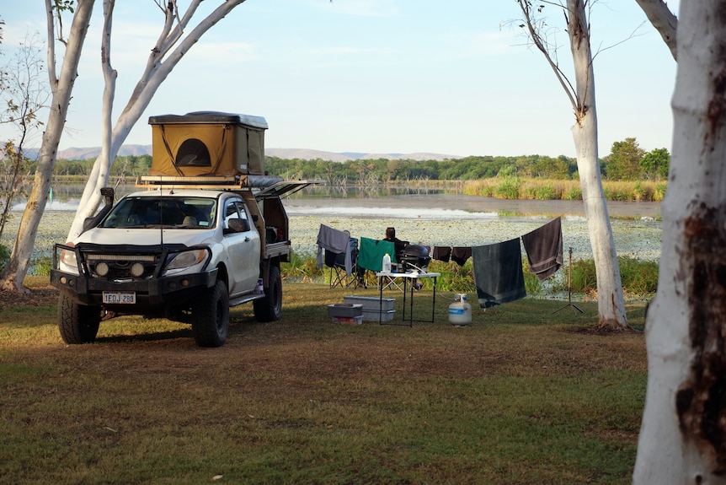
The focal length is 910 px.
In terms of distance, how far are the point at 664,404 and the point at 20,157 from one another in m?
15.2

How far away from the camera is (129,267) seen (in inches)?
392

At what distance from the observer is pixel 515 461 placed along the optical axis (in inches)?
229

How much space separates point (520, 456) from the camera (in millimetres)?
5922

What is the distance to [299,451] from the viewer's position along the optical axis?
5.97 m

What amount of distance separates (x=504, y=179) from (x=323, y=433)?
70186 mm

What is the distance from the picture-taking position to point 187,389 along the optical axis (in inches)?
313

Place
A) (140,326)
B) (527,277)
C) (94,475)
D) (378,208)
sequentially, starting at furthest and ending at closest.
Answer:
(378,208), (527,277), (140,326), (94,475)

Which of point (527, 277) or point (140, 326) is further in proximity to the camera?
point (527, 277)

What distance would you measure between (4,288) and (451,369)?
29.3ft

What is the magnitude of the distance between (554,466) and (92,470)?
2.86 meters

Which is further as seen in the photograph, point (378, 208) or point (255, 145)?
point (378, 208)

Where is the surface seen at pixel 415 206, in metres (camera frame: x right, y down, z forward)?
(3.40, -2.34, 58.72)

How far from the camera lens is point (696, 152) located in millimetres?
3561

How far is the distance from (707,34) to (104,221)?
8726 millimetres

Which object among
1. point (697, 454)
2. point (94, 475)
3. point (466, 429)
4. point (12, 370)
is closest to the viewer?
point (697, 454)

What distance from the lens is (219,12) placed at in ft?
55.5

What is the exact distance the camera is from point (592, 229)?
40.4 feet

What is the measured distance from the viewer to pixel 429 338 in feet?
37.5

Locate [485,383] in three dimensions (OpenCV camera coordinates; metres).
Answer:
(1.14, 1.30, 8.41)

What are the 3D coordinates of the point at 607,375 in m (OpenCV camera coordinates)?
(2.42, 1.32, 8.98)

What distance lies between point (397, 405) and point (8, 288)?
9722mm

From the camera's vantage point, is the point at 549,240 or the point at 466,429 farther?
the point at 549,240
